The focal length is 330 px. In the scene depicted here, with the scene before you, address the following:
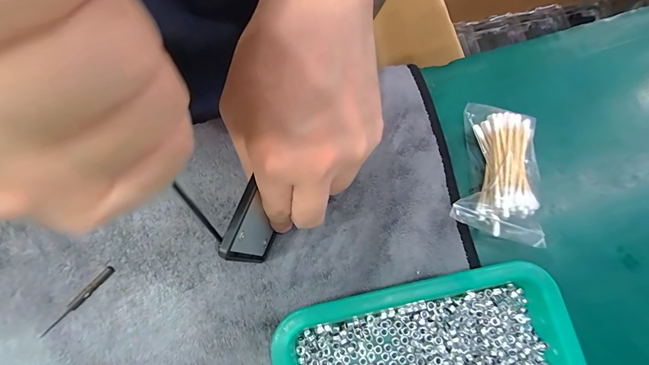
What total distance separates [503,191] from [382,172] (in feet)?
0.262

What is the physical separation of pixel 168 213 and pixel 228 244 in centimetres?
9.9

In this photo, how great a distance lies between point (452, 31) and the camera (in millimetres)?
471

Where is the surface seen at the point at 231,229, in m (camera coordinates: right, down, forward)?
(-0.048, 0.024, 0.169)

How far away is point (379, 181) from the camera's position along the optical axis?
0.242 metres

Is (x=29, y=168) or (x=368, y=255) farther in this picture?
(x=368, y=255)

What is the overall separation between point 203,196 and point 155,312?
84 millimetres

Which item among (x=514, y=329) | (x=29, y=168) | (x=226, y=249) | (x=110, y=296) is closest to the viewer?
(x=29, y=168)

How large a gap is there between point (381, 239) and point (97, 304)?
0.199m

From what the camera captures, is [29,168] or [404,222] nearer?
[29,168]

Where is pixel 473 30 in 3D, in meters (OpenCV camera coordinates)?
(0.308, -0.313, 0.683)

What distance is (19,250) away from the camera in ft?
0.766

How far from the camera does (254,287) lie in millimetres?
225

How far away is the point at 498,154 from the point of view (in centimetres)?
22.7

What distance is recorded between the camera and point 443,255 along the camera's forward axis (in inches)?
9.00

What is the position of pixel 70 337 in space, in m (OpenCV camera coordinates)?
(-0.169, 0.103, 0.219)

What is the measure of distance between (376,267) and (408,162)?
0.079m

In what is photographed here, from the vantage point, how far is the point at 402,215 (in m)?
0.230

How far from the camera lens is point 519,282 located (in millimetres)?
209

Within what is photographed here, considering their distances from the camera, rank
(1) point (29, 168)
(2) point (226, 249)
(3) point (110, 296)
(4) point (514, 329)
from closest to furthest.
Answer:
(1) point (29, 168)
(2) point (226, 249)
(4) point (514, 329)
(3) point (110, 296)

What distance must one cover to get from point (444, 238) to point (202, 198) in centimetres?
17.6

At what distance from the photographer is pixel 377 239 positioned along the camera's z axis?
23.0 centimetres
